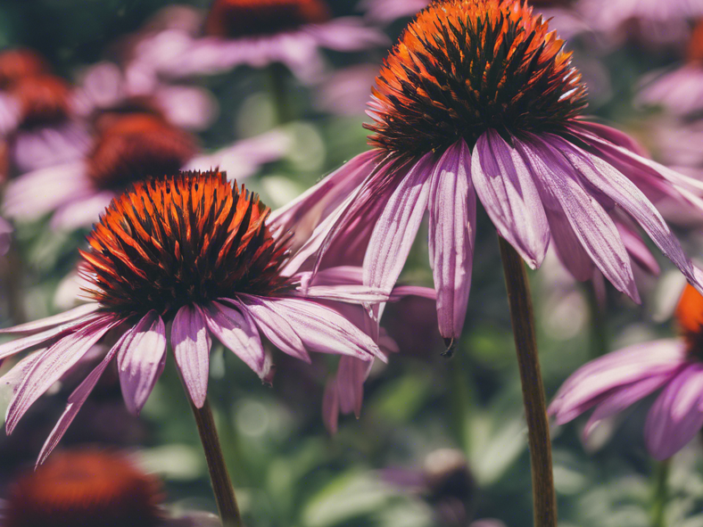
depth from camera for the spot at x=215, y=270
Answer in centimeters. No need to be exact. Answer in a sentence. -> Looking through the camera, the spot at x=215, y=270 is about 20 centimeters away.
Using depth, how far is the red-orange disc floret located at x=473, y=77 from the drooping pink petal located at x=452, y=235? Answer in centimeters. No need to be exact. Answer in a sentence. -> Taking depth into account, the red-orange disc floret located at x=473, y=77 and the drooping pink petal located at x=452, y=235 are 4 centimeters apart.
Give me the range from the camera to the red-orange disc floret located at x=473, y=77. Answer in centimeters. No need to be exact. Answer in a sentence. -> From the lens, the red-orange disc floret located at x=473, y=77 is about 20 centimeters away.
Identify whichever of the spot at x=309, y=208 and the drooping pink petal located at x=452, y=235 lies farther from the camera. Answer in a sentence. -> Of the spot at x=309, y=208 and the drooping pink petal located at x=452, y=235, the camera is farther from the spot at x=309, y=208.
